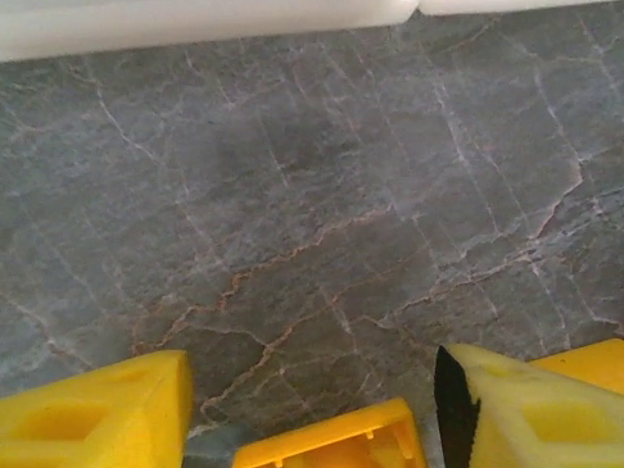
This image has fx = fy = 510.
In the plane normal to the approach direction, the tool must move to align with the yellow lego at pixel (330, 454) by 0.004m right and 0.008m down.
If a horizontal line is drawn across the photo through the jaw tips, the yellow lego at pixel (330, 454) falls below it.
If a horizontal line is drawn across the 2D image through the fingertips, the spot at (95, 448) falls below it.
